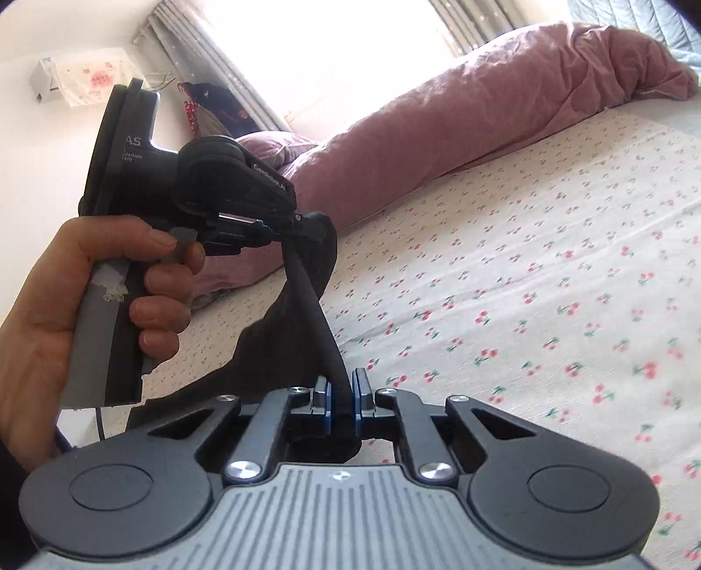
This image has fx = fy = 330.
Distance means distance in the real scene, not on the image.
**Question:** Work out how far the spot at x=218, y=51 is from the spot at x=597, y=171.
**Answer:** A string stretched from the spot at x=218, y=51 to the spot at x=597, y=171 would measure 8.7 ft.

**Question:** How far from the camera would you say the spot at x=483, y=460 is?
**Answer:** The depth at the spot at x=483, y=460 is 0.2 ft.

**Question:** Work out how far the spot at x=296, y=80 is from the spot at x=323, y=51.
**Answer:** Measured in 3D, the distance from the spot at x=296, y=80 to the spot at x=323, y=51 is 1.0 ft.

